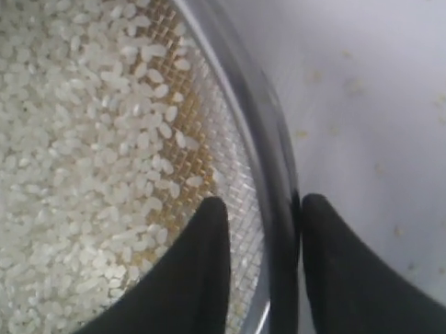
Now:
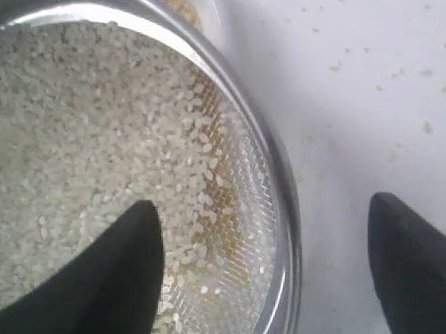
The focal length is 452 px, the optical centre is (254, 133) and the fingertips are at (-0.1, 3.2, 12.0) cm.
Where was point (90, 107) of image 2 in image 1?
out of view
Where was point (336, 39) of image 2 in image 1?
out of view
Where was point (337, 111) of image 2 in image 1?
[359, 33]
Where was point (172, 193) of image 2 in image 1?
[114, 156]
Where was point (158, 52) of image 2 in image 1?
out of view
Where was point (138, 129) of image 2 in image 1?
[59, 63]
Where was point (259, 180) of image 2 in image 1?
[237, 140]
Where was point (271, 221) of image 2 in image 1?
[256, 196]
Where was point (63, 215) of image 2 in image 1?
out of view
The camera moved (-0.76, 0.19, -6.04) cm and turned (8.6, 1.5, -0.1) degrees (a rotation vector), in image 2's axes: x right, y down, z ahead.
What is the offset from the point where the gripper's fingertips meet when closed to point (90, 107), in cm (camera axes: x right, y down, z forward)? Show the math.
Match in image 1: out of view, so can't triangulate
Estimated depth ≈ 17.8 cm
Right of the camera = (x - centre x) × depth / focal length = (90 - 254) × 17.8 / 452 = -6.5 cm
Down from the camera = (y - centre y) × depth / focal length = (107 - 133) × 17.8 / 452 = -1.0 cm
Offset = (right, down, depth) - fingertips = (-6.5, -1.0, 17.8) - (-0.1, 3.2, 12.0) = (-6.4, -4.2, 5.8) cm
Between the fingers? no
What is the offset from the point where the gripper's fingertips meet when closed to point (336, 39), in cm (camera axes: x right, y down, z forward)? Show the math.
Match in image 1: out of view, so can't triangulate
Estimated depth ≈ 19.2 cm
Right of the camera = (x - centre x) × depth / focal length = (336 - 254) × 19.2 / 452 = 3.5 cm
Down from the camera = (y - centre y) × depth / focal length = (39 - 133) × 19.2 / 452 = -4.0 cm
Offset = (right, down, depth) - fingertips = (3.5, -4.0, 19.2) - (-0.1, 3.2, 12.0) = (3.6, -7.2, 7.2) cm
Between the fingers? no
